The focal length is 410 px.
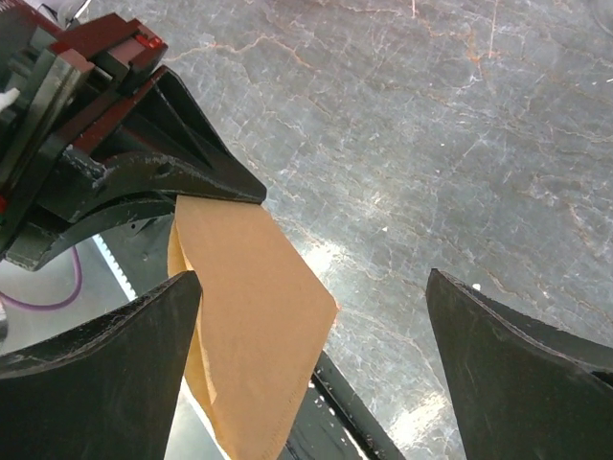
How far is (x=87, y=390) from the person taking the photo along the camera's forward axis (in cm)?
7.8

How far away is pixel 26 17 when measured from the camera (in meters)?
0.136

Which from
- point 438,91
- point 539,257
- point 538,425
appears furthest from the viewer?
point 438,91

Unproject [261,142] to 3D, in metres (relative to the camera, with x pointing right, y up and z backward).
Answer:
(-0.050, 0.098, -0.462)

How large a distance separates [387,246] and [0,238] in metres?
0.320

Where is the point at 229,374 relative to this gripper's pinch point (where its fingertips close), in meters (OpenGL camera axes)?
(-0.030, -0.035, -0.002)

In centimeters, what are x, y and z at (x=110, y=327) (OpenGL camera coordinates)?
(-4.4, -2.2, -9.4)

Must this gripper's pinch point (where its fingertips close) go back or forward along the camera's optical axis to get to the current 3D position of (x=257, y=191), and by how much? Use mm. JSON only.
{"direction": "forward", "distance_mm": 70}

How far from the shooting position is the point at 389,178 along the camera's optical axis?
40.4cm

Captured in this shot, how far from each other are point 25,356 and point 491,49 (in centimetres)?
42.8

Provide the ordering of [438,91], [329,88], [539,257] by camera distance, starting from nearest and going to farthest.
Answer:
1. [539,257]
2. [438,91]
3. [329,88]

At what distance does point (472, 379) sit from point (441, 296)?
1.22 inches

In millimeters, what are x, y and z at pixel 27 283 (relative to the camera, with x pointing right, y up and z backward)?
(-377, -72, -563)

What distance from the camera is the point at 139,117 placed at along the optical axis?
0.576 ft

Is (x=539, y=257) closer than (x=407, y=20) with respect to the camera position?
Yes

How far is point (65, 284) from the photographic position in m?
0.538

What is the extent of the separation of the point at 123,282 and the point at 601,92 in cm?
53.2

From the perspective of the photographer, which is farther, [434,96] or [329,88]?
[329,88]

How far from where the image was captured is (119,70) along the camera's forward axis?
14.7 cm

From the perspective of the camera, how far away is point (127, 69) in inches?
5.79

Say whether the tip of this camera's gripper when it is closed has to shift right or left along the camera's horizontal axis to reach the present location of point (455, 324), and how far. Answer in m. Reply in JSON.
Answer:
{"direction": "right", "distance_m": 0.041}

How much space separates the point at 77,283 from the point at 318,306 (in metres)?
0.440

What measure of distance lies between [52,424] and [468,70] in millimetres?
419

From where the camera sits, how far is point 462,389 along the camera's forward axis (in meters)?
0.113

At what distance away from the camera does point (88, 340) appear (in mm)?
86

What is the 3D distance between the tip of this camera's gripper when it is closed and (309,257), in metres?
0.274

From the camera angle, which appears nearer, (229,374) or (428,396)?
(229,374)
